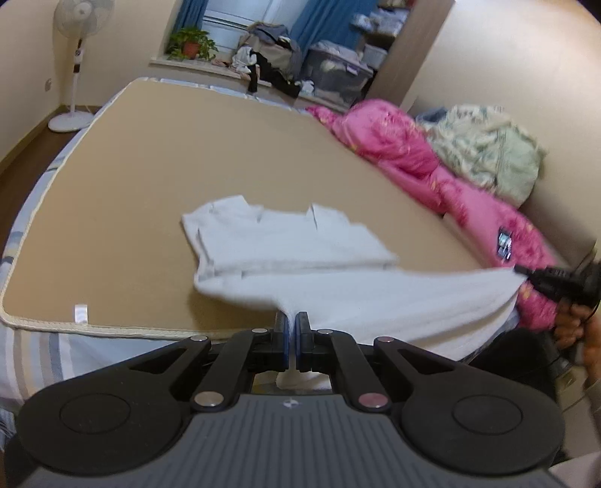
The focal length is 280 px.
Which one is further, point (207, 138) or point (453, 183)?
point (453, 183)

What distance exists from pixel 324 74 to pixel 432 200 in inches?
68.59

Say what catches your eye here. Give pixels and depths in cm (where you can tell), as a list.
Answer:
- pink quilt (413, 150): 138.2 cm
- white shirt (301, 244)
- standing fan (79, 56)
- tan bed mat (188, 142): 80.6 cm

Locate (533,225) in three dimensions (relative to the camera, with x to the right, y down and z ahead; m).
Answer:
(1.350, -0.157, 1.148)

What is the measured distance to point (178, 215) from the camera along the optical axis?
536mm

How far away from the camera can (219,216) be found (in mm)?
563

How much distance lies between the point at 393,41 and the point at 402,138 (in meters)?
1.659

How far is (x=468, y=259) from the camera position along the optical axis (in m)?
1.056

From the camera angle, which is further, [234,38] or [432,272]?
[234,38]

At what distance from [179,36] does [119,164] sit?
2.160 metres

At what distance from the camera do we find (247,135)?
1.045 m

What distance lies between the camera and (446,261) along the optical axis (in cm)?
92.3

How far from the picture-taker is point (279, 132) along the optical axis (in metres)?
1.242

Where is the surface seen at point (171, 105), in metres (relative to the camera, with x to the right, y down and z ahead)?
(-0.523, -0.636, 1.018)

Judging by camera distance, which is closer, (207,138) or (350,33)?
(207,138)

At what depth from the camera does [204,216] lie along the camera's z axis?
55.0cm

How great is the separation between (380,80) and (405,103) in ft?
1.204

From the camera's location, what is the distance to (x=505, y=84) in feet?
4.876
